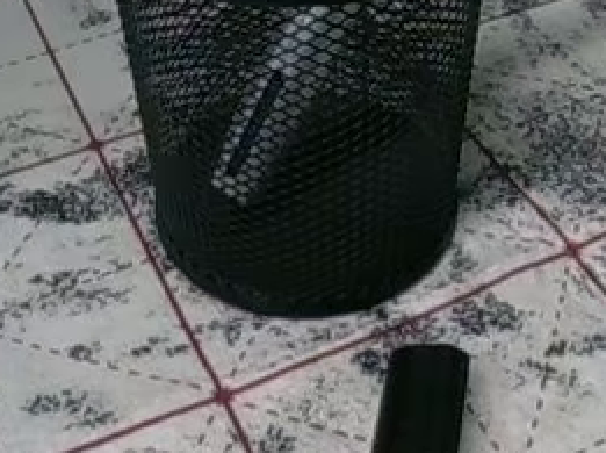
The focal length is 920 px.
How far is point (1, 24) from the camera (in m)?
0.309
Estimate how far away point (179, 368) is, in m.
0.218
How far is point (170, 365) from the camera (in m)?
0.218
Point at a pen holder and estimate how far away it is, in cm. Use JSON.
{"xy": [328, 75], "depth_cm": 17.4}
